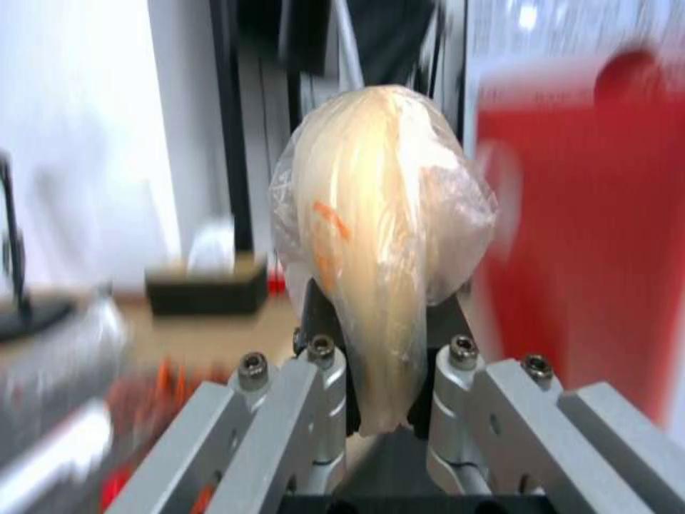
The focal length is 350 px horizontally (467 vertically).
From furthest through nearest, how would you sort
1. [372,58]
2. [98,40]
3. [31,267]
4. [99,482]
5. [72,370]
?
[372,58] → [31,267] → [98,40] → [72,370] → [99,482]

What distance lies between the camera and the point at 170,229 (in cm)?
79.6

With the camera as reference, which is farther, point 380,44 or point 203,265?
point 380,44

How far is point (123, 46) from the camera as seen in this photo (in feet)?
2.34

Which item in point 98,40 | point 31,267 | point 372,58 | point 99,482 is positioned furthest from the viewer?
point 372,58

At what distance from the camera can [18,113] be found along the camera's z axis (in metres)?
0.79

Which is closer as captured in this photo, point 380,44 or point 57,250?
point 57,250

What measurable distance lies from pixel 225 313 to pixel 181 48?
492mm

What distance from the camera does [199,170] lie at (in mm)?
899

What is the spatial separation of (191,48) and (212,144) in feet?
0.60

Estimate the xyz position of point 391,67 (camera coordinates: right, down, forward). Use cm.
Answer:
(16.7, -49.6, 120.1)

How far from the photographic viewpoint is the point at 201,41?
888 millimetres

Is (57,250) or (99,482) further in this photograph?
(57,250)

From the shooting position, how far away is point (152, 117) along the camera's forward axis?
0.74 metres

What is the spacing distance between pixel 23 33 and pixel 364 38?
0.87 m

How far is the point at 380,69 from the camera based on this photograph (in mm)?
1182

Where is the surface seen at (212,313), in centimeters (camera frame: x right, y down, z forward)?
(-27.1, 8.8, 71.8)

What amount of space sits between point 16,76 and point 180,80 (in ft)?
1.16

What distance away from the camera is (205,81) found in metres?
0.91

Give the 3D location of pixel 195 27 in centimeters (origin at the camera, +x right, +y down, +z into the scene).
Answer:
(-37.3, -43.3, 86.3)

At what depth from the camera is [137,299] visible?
795 millimetres

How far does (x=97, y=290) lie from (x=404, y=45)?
3.586ft

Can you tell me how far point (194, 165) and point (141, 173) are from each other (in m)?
0.13
